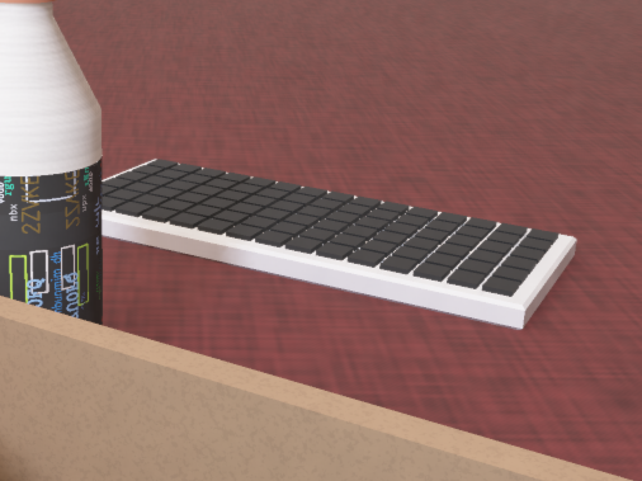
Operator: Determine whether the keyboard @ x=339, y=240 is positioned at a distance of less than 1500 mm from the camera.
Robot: Yes
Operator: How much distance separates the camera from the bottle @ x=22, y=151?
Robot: Approximately 388 mm
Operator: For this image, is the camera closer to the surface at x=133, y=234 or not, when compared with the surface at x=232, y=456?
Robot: No
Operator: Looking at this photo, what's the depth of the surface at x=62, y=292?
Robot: Approximately 413 mm
